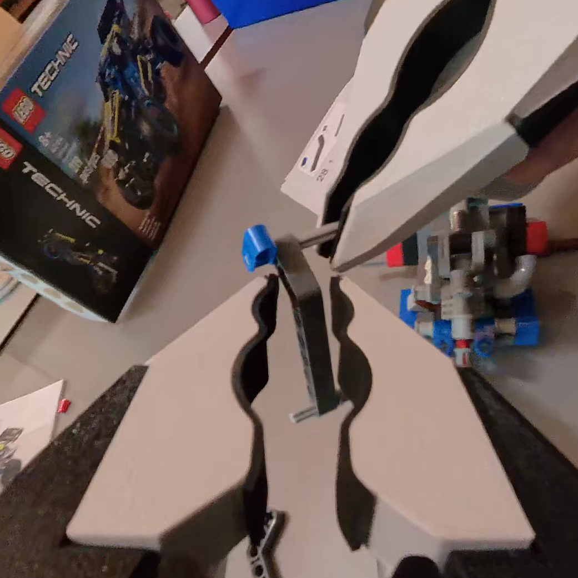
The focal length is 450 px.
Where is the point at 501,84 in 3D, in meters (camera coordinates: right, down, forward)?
(0.049, -0.046, 0.105)

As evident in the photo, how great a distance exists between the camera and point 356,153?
135mm

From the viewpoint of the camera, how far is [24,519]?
0.064 meters

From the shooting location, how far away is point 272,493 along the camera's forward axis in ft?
0.680

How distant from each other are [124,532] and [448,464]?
0.170 ft

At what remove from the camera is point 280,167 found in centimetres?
35.5

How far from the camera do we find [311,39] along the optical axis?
1.461 ft

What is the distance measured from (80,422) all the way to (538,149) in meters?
0.127

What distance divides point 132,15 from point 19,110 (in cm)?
13.8

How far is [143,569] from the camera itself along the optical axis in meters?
0.058

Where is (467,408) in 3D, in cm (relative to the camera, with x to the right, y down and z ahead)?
(3.5, 2.3, 8.3)

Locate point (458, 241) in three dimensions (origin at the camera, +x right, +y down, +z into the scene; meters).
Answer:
(0.064, -0.017, 0.168)

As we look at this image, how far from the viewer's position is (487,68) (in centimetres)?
10.8

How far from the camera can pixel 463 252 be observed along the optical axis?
0.169m

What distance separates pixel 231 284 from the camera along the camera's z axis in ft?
1.009
